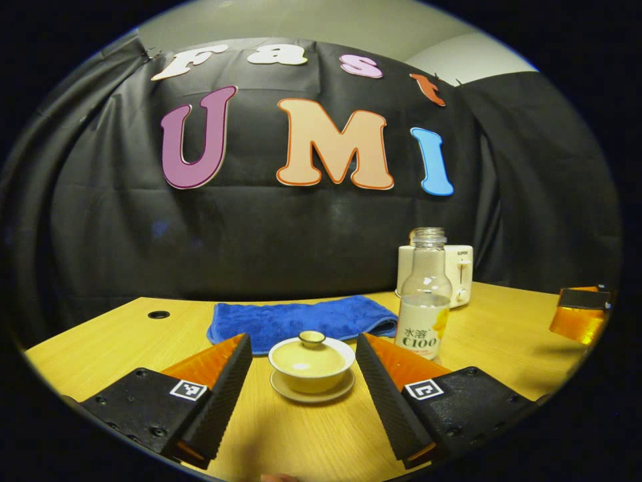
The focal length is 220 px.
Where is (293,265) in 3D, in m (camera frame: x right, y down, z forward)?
(-0.072, 0.072, 0.547)

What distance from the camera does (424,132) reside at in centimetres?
65.2

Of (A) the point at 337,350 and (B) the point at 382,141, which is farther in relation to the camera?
(B) the point at 382,141

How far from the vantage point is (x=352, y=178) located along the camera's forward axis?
56.8 cm

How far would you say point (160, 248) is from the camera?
451 mm

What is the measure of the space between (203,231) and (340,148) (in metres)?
0.45

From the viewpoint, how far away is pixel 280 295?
54.9 centimetres

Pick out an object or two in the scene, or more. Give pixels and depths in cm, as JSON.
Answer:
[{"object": "folded blue towel", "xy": [301, 321], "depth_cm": 32.9}, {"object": "cream teacup", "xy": [311, 365], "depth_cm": 16.1}, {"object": "bottle", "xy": [424, 302], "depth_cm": 19.9}]

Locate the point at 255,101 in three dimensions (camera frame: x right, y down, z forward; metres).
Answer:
(-0.184, -0.482, 0.495)

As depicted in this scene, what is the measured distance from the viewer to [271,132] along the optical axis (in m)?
0.51

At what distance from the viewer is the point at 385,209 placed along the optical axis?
59.7 cm

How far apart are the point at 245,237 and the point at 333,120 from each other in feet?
1.54

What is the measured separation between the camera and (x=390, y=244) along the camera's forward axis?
602 millimetres

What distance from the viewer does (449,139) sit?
69.1cm

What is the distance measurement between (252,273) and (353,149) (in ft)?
1.59

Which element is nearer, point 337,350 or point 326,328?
point 337,350

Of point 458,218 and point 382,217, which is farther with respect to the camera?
point 458,218

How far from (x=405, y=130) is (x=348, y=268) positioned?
1.913 feet
